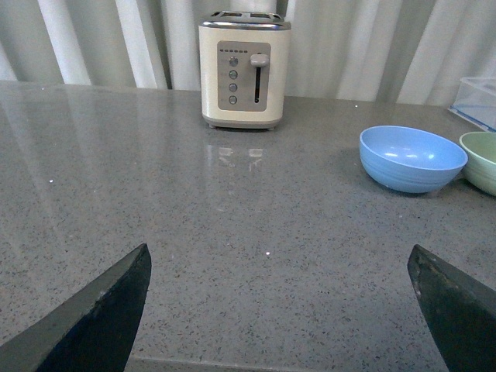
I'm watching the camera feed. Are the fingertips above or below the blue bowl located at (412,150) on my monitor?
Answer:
below
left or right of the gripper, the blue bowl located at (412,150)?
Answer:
right
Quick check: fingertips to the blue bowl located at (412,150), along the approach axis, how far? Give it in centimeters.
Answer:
35.7
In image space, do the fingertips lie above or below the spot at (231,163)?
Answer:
below
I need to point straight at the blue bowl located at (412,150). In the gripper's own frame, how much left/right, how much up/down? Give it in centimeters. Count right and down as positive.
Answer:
[24.2, 11.1]
